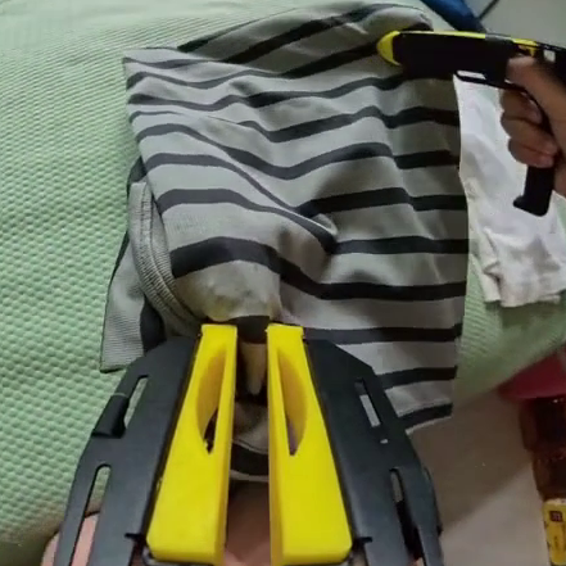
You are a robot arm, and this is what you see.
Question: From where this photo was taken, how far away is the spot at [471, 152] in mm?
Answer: 403 mm.

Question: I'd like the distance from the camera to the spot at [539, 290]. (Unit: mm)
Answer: 427 mm.

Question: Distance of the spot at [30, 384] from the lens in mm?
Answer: 198 mm.

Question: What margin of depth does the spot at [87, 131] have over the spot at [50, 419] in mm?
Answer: 87 mm.

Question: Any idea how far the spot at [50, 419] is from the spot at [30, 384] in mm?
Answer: 28 mm.

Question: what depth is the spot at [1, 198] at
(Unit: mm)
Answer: 230 mm.

